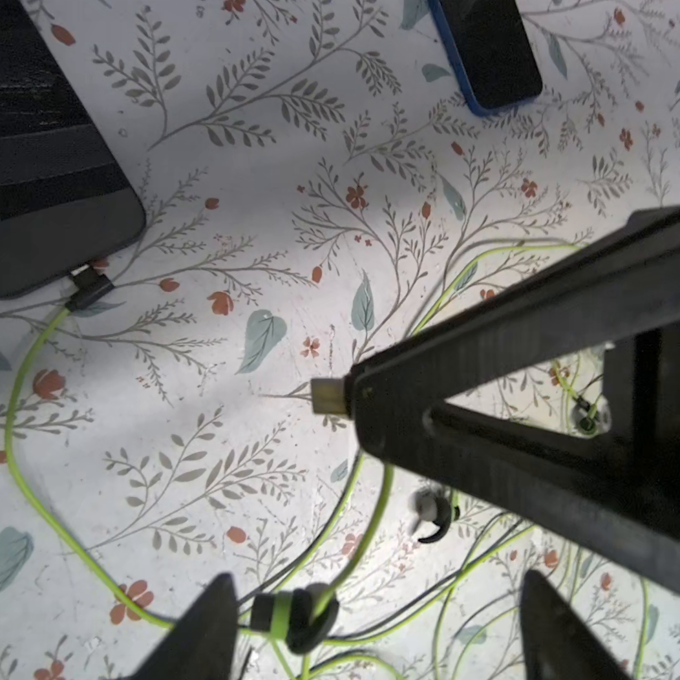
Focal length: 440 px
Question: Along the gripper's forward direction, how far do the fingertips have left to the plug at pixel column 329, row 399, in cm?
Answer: 1.7 cm

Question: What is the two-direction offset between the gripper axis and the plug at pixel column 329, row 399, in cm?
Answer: left by 1.0 cm, then up by 3.6 cm

